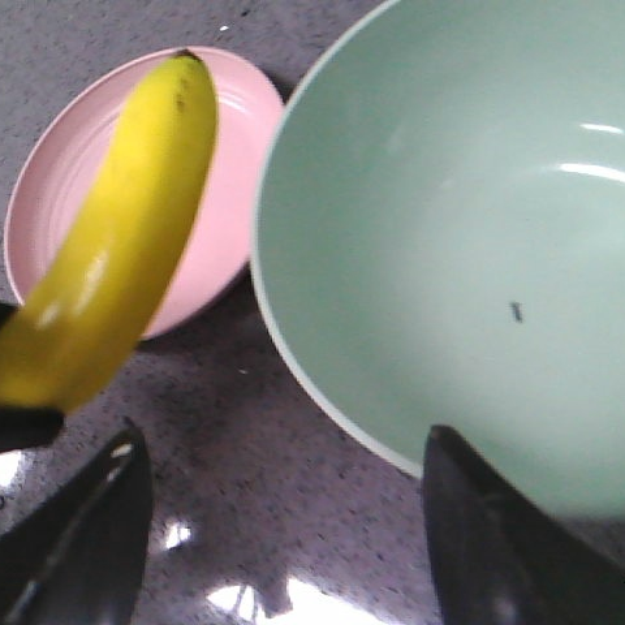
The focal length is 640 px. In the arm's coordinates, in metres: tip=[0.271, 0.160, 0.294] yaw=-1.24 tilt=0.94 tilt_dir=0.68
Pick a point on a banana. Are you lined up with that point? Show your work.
Banana: at (119, 246)
Spot straight below the gripper: (468, 559)
Gap right in the picture ≈ -0.077 m
Gap up in the picture ≈ 0.094 m
Picture right, in the arm's axes = (cos(yaw), sin(yaw)) = (cos(-1.24), sin(-1.24)) = (0.325, -0.946)
Picture up, in the arm's axes = (-sin(yaw), cos(yaw)) = (0.946, 0.325)
Move = gap right × picture right + gap up × picture up = -0.077 × (0.325, -0.946) + 0.094 × (0.946, 0.325) = (0.064, 0.103) m
New position = tip + move = (0.271, 0.160) + (0.064, 0.103) = (0.335, 0.263) m
Distance to move = √(0.064² + 0.103²) = 0.121 m
Lined up (within 0.02 m)? 0.121 ≥ 0.02, so no
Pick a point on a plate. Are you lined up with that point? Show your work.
Plate: at (236, 132)
Spot straight below the gripper: (468, 559)
Gap right in the picture ≈ -0.093 m
Gap up in the picture ≈ 0.244 m
Picture right, in the arm's axes = (cos(yaw), sin(yaw)) = (cos(-1.24), sin(-1.24)) = (0.325, -0.946)
Picture up, in the arm's axes = (-sin(yaw), cos(yaw)) = (0.946, 0.325)
Move = gap right × picture right + gap up × picture up = -0.093 × (0.325, -0.946) + 0.244 × (0.946, 0.325) = (0.201, 0.167) m
New position = tip + move = (0.271, 0.160) + (0.201, 0.167) = (0.472, 0.327) m
Distance to move = √(0.201² + 0.167²) = 0.261 m
Lined up (within 0.02 m)? 0.261 ≥ 0.02, so no
